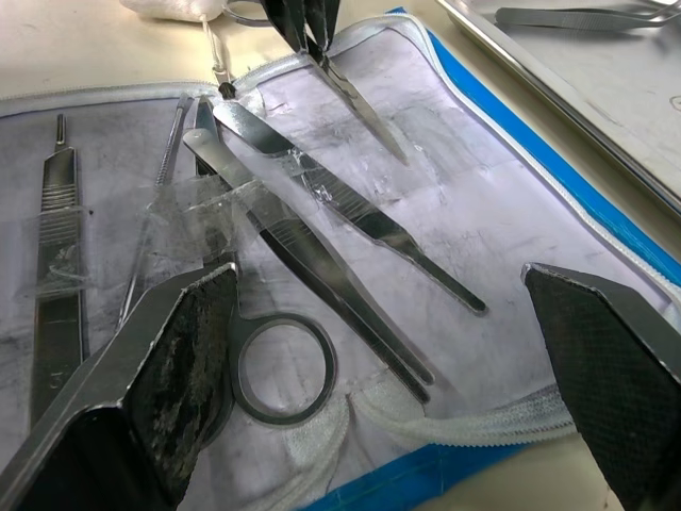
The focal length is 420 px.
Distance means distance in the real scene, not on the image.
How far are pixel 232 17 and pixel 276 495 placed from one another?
0.732ft

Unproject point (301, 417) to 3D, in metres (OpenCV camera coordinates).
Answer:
(-0.009, 0.036, 0.091)

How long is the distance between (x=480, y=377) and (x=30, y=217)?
12.9 cm

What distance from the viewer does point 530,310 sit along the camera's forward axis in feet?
0.343

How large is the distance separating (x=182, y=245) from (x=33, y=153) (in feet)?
0.229

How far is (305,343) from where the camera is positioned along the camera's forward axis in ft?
0.335

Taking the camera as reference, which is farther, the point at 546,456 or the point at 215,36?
the point at 215,36

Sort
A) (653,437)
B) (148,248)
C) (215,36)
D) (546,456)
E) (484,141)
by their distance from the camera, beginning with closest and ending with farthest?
(653,437)
(546,456)
(148,248)
(484,141)
(215,36)

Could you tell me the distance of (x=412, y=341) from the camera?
0.334 ft

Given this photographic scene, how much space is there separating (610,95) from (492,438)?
15.3cm

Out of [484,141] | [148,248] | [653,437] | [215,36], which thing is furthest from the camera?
[215,36]

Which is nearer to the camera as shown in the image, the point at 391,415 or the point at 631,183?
the point at 391,415

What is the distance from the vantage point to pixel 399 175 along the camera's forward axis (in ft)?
0.450

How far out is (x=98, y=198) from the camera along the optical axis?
0.125m

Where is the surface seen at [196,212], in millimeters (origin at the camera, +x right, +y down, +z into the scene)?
(-42, -12, 120)

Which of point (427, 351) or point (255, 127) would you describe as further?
point (255, 127)

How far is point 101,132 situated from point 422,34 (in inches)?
5.39

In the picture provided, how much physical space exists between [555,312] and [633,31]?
209 mm

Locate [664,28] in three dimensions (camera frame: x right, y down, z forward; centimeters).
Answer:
(16.9, -11.7, 21.7)

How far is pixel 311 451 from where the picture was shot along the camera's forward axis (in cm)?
8.6

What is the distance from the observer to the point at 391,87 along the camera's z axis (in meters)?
0.170

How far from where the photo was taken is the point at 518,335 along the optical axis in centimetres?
10.1

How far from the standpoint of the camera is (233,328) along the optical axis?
102 mm
